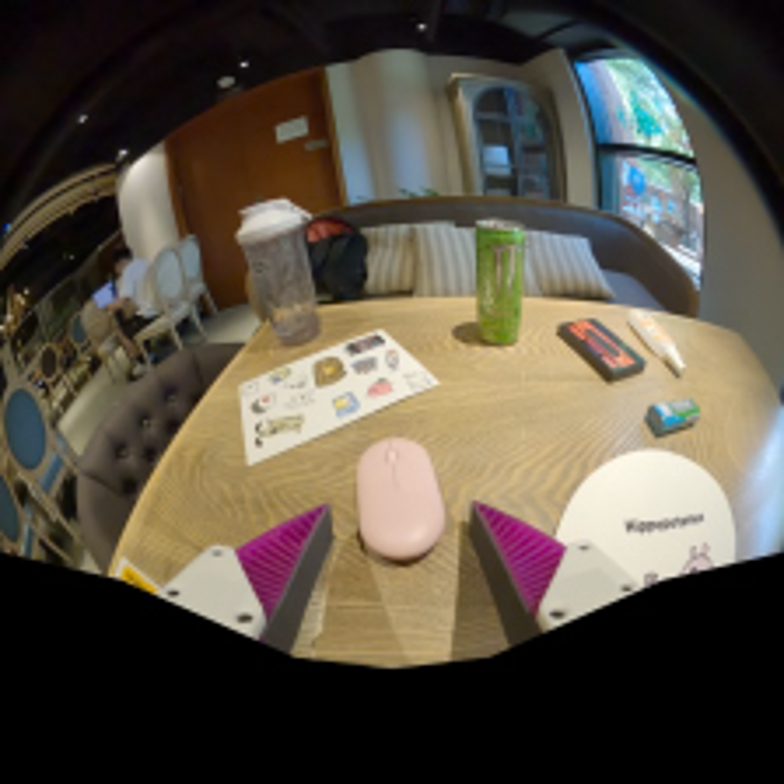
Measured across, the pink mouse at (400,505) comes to 2.2 inches.
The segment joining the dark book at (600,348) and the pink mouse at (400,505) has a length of 12.1 inches.
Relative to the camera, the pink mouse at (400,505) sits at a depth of 7.7 inches.
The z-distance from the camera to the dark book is 12.3 inches.
